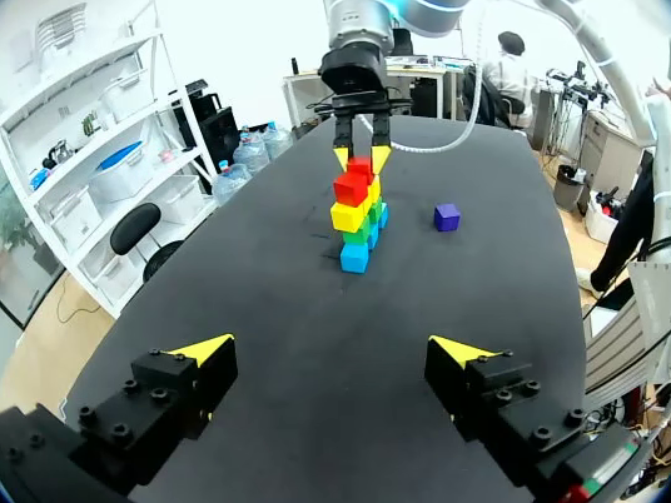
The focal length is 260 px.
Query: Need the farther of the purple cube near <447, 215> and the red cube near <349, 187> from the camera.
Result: The purple cube.
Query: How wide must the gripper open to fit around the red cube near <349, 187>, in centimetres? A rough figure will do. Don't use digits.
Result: Four centimetres.
